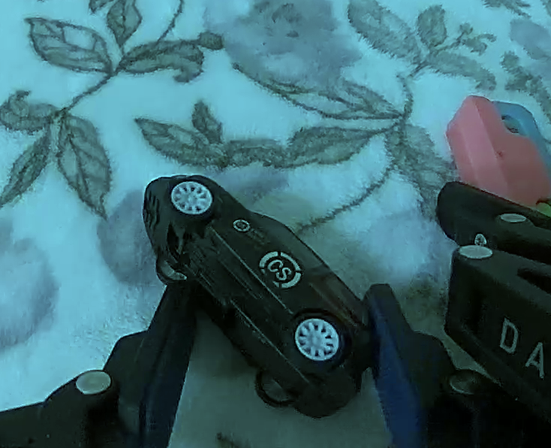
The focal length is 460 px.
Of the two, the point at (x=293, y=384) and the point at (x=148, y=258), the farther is the point at (x=148, y=258).
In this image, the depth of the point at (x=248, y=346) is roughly 111 mm.
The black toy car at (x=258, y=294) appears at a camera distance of 100 mm.
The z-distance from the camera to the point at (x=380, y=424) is 119 mm.
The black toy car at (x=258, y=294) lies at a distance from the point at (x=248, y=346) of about 18 mm.
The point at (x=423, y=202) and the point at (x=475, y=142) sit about 28 mm from each other.
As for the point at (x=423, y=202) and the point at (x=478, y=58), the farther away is the point at (x=478, y=58).
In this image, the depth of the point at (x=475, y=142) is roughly 148 mm.
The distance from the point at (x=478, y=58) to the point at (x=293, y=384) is 173 mm.
